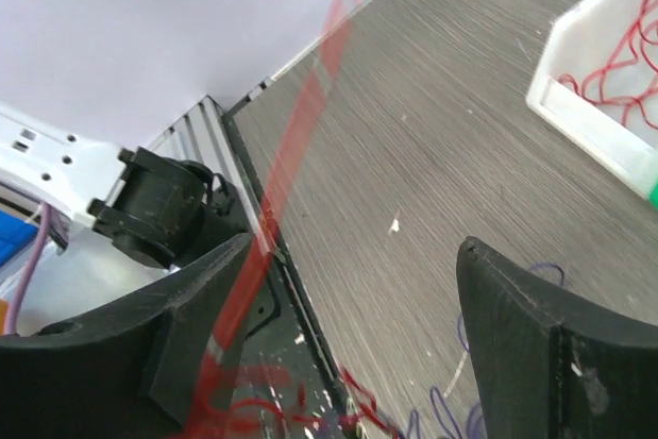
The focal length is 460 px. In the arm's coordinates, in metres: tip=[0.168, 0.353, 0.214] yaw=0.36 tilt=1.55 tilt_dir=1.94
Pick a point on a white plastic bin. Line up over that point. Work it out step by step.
White plastic bin: pixel (633, 149)
Going straight down, the gripper lands at: (509, 392)
Error right in the picture: about 0.115 m
Error up in the picture: about 0.118 m
Picture right, in the arm's axes = (cos(yaw), sin(yaw)) = (cos(0.36), sin(0.36)) = (0.936, 0.352)
Picture up, in the arm's axes = (-sin(yaw), cos(yaw)) = (-0.352, 0.936)
Move = error right * picture right + error up * picture up = 0.115 * (0.936, 0.352) + 0.118 * (-0.352, 0.936) = (0.066, 0.151) m
New position = tip + move = (0.168, 0.353) + (0.066, 0.151) = (0.234, 0.504) m
Length of the move = sqrt(0.066^2 + 0.151^2) = 0.165 m
Already lined up (within 0.02 m)? 0.165 >= 0.02, so no
